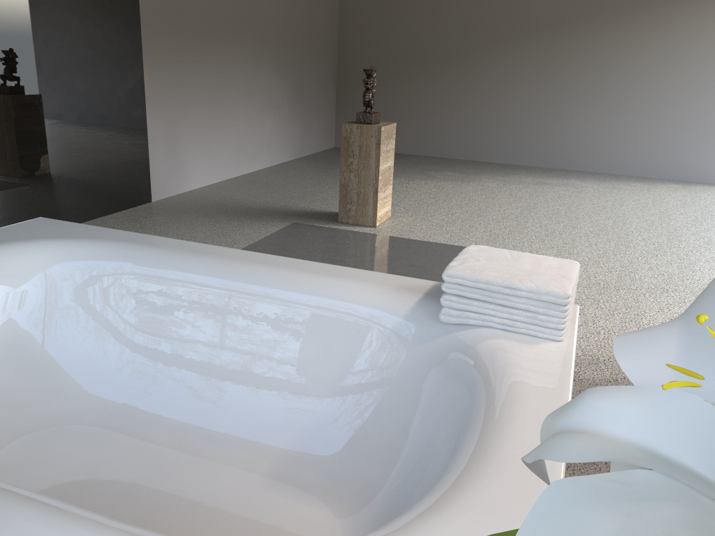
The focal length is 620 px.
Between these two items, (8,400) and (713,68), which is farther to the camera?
(713,68)

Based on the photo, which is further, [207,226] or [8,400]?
[207,226]

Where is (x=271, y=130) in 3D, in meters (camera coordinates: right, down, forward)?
(-0.88, -1.36, 6.40)

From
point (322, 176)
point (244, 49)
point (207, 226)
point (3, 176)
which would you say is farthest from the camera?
point (322, 176)

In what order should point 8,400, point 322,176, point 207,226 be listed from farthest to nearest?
1. point 322,176
2. point 207,226
3. point 8,400

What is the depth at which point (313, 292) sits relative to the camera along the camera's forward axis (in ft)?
5.96

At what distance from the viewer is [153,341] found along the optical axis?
1.97 meters

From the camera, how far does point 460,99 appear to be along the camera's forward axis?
7.31 metres

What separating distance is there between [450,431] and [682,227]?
4042 millimetres

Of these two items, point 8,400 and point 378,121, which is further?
point 378,121

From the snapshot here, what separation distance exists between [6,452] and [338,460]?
3.10ft

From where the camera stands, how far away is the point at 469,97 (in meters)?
7.27

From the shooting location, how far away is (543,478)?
0.97 feet

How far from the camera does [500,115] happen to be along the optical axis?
23.6ft

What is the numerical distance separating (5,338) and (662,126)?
6.65 meters

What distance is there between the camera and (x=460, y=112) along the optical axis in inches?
290

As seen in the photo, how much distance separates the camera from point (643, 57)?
6.53m

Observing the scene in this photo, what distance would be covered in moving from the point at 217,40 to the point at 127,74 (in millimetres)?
1178

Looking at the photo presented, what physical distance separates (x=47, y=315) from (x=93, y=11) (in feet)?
8.89

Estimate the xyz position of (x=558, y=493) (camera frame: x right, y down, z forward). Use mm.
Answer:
(71, 82, 220)

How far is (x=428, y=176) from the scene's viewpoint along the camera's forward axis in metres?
6.33

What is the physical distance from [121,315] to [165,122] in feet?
10.2

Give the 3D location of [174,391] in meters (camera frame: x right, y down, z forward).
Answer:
(-0.56, 0.40, 1.90)
